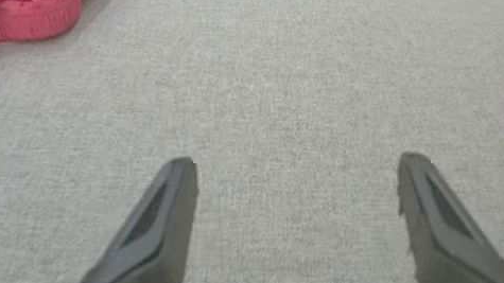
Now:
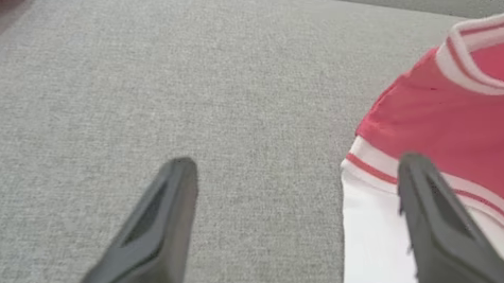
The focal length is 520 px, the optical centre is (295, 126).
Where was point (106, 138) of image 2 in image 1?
[211, 110]
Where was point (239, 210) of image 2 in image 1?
[347, 176]
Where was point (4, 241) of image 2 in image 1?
[131, 207]
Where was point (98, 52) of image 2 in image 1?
[190, 29]
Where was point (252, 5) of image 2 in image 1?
out of view
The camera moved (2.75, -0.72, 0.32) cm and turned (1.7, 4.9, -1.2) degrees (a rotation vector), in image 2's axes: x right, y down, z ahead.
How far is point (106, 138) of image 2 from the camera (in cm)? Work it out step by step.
In image 1: (211, 110)
Lens distortion: small
With the camera's turn undone = (211, 110) rotated by (-1.7, -4.9, 1.2) degrees = (165, 123)
Shift in x = 165 - 106 = 59 px
Pixels from centre = 165 - 295 = -130 px
Depth = (focal length · move right - pixels from centre · move ahead) / shift = (520 · 2.75 - (-130) · 0.32) / 59 = (1430 - (-41.6)) / 59 = 1471.6 / 59 = 24.9 cm
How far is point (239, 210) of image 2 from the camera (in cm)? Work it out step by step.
In image 1: (347, 176)
Lens distortion: small
With the camera's turn undone = (347, 176) rotated by (-1.7, -4.9, 1.2) degrees = (301, 192)
Shift in x = 301 - 239 = 62 px
Pixels from centre = 301 - 295 = 6 px
Depth = (focal length · move right - pixels from centre · move ahead) / shift = (520 · 2.75 - 6 · 0.32) / 62 = (1430 - 1.92) / 62 = 1428.08 / 62 = 23.0 cm
